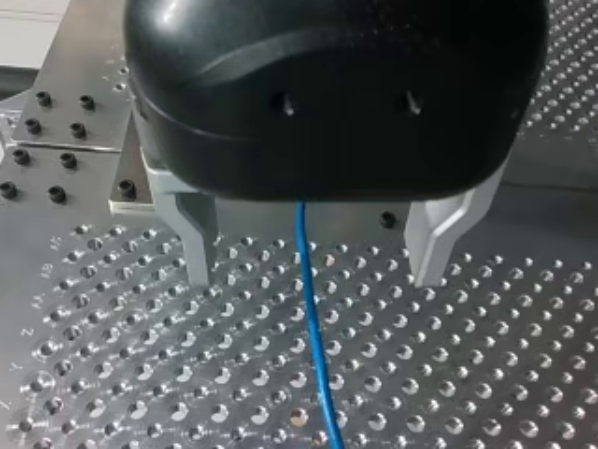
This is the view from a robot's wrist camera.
1. Is the surface at (47,418) further away from the camera than the surface at (505,257)? Write 1 for yes and 0 for no.
0
2. The surface at (296,242) is how far from the camera?
It's roughly 355 mm from the lens.
3. How far is the surface at (413,298) from the surface at (47,418)?
My estimate is 209 mm.
